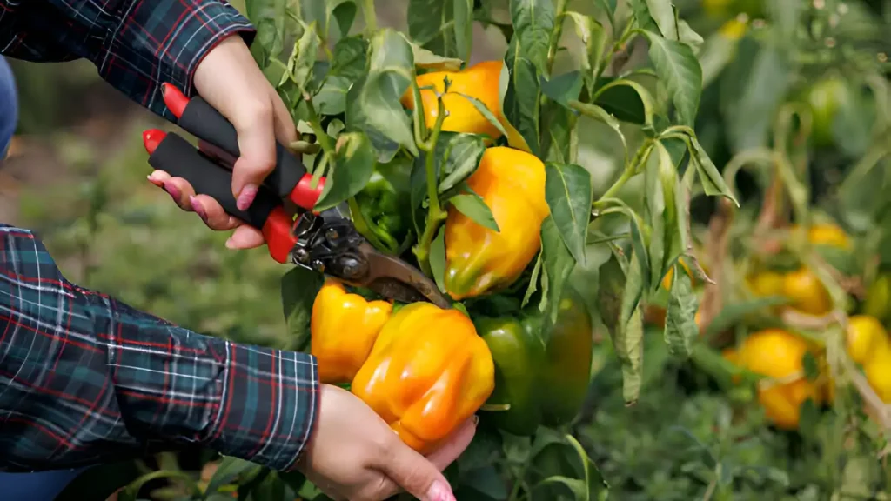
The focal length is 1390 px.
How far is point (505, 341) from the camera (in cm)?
84.0
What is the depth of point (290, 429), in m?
0.771
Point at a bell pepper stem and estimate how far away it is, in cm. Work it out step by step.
Position in the image: (432, 193)
Edge pixels: (425, 274), (439, 96)
Size in pixels = sqrt((439 - 425)^2 + (274 - 96)^2) = 179 px
Actual size ≈ 10.2 cm
Depth = focal length * actual size / size in pixels = 1390 * 10.2 / 179 = 79.2 cm
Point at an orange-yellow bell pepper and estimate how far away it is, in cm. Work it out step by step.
Position in the image: (425, 373)
Edge pixels: (401, 437), (452, 310)
Size in pixels = sqrt((452 - 401)^2 + (437 - 310)^2) = 137 px
Actual size ≈ 8.0 cm
Depth = focal length * actual size / size in pixels = 1390 * 8.0 / 137 = 81.2 cm
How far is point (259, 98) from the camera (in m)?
0.813
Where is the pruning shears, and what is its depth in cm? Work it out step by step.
Position in the image: (282, 204)
Edge pixels: (150, 130), (450, 306)
Size in pixels = sqrt((450 - 150)^2 + (306 - 130)^2) = 348 px
Actual size ≈ 20.6 cm
Depth = focal length * actual size / size in pixels = 1390 * 20.6 / 348 = 82.3 cm
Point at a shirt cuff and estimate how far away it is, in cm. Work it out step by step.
Position in the image: (266, 405)
Edge pixels: (253, 462), (279, 350)
Size in pixels = sqrt((279 - 253)^2 + (462 - 350)^2) = 115 px
Actual size ≈ 6.4 cm
Depth = focal length * actual size / size in pixels = 1390 * 6.4 / 115 = 77.4 cm
